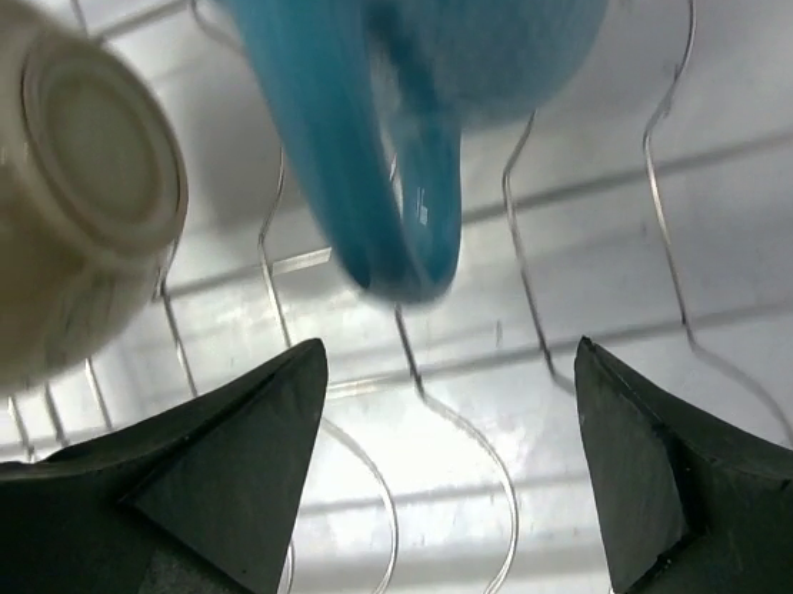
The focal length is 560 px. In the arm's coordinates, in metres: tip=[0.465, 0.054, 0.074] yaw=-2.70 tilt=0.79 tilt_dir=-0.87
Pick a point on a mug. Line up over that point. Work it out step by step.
Mug: pixel (93, 183)
Going straight down, the gripper lands at: (495, 319)
Gap right in the picture ≈ -0.072 m
Gap up in the picture ≈ 0.044 m
Picture right, in the arm's axes = (cos(yaw), sin(yaw)) = (cos(-2.70), sin(-2.70)) = (-0.904, -0.427)
Picture up, in the arm's axes = (-sin(yaw), cos(yaw)) = (0.427, -0.904)
Move = gap right × picture right + gap up × picture up = -0.072 × (-0.904, -0.427) + 0.044 × (0.427, -0.904) = (0.084, -0.009) m
Goal = tip + move = (0.465, 0.054) + (0.084, -0.009) = (0.549, 0.045) m
Length of the move = √(0.084² + (-0.009)²) = 0.084 m
Lined up to begin with (within 0.02 m)? 0.084 ≥ 0.02, so no
